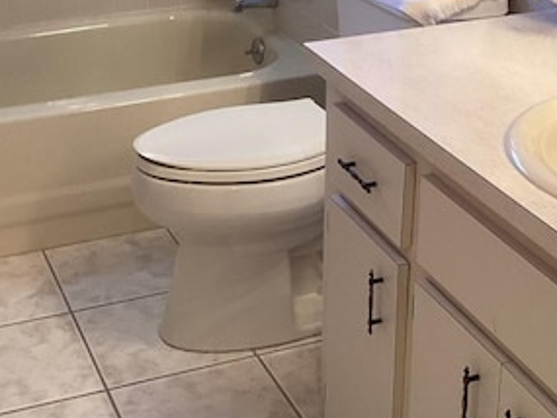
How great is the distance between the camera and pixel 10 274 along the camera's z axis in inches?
114

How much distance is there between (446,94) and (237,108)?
40.2 inches

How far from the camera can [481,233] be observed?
4.96 feet

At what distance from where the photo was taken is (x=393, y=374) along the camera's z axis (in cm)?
185

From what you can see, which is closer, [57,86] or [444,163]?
[444,163]

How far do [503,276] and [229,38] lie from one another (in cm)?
226

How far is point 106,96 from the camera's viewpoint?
300 cm

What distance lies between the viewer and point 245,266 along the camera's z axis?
2.54 m

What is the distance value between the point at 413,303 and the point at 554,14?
633mm

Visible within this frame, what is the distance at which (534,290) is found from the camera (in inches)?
55.7

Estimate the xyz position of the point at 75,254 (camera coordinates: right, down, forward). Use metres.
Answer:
(-0.53, 0.12, 2.99)

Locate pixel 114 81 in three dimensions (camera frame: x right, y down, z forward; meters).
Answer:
(-0.52, -0.41, 3.58)

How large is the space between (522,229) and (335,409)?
0.83 metres

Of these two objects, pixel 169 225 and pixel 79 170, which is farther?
pixel 79 170

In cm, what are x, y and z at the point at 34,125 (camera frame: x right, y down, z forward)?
(-62, -21, 288)

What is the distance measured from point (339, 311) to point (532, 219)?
2.28ft

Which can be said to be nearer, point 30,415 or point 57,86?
point 30,415

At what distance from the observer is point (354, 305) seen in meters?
1.94

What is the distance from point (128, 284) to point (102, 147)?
1.25 ft

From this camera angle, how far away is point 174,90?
3.03 m

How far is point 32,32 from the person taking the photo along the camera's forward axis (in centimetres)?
344

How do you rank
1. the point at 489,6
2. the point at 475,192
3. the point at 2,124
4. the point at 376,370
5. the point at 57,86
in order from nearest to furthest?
the point at 475,192 → the point at 376,370 → the point at 489,6 → the point at 2,124 → the point at 57,86

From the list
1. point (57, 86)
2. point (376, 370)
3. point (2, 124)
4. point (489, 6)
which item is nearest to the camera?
point (376, 370)
